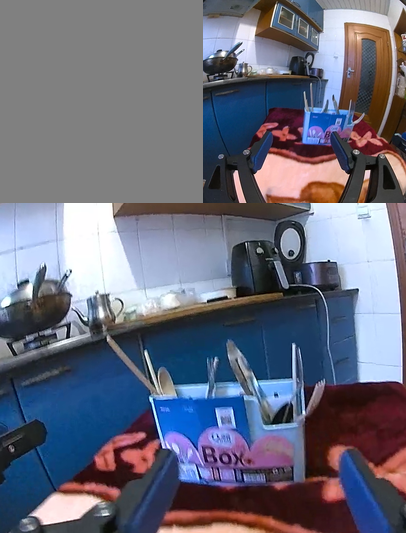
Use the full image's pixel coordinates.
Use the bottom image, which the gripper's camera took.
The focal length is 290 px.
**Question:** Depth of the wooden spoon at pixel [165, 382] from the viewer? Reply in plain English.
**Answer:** The wooden spoon at pixel [165, 382] sits about 0.403 metres away.

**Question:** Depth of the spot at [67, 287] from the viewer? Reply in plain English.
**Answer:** The spot at [67, 287] sits about 1.109 metres away.

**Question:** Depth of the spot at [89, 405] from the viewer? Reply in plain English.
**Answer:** The spot at [89, 405] sits about 0.728 metres away.

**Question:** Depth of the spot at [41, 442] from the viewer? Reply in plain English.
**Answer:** The spot at [41, 442] sits about 0.183 metres away.

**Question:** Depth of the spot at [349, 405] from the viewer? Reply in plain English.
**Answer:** The spot at [349, 405] sits about 0.464 metres away.

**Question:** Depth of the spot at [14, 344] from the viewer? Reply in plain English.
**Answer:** The spot at [14, 344] sits about 0.824 metres away.

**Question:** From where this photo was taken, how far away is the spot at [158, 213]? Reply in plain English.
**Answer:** 1.281 metres from the camera.

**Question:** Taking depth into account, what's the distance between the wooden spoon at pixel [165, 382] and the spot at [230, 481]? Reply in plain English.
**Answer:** Around 0.163 metres, point to point.

